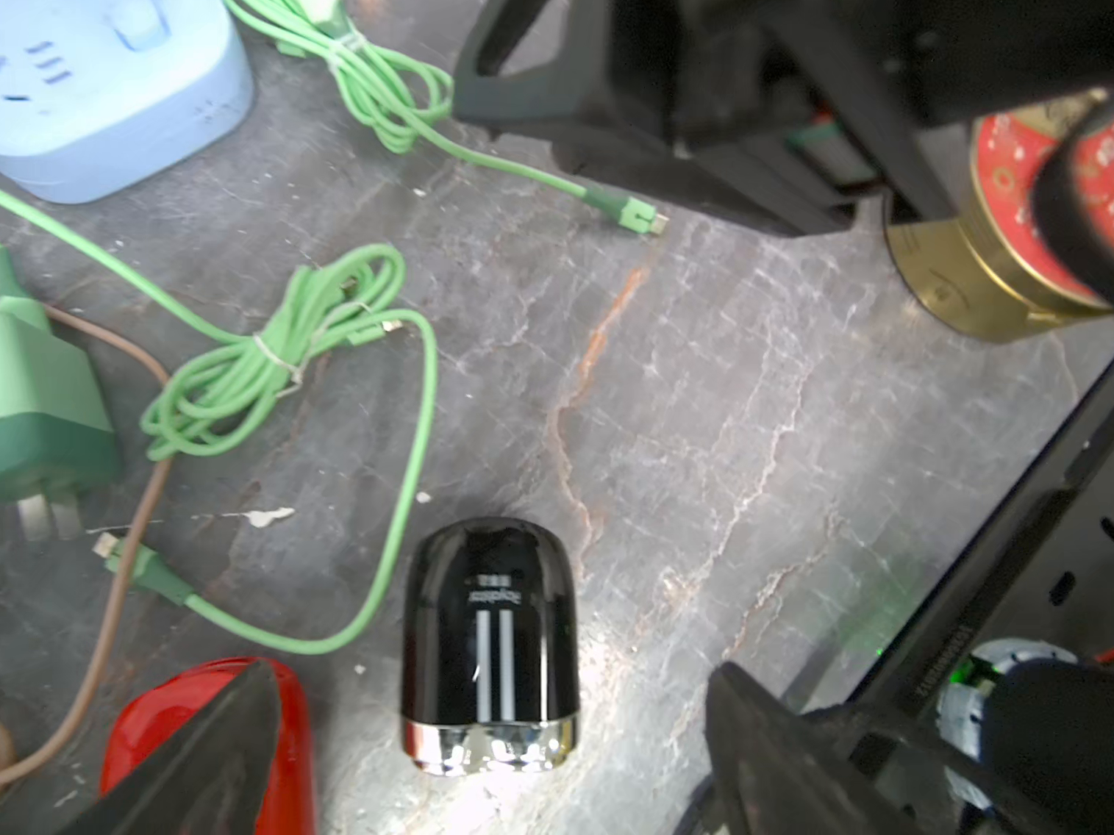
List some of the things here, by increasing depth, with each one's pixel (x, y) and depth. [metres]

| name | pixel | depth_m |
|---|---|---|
| red plastic object | [287, 808] | 0.132 |
| black electric shaver | [490, 678] | 0.144 |

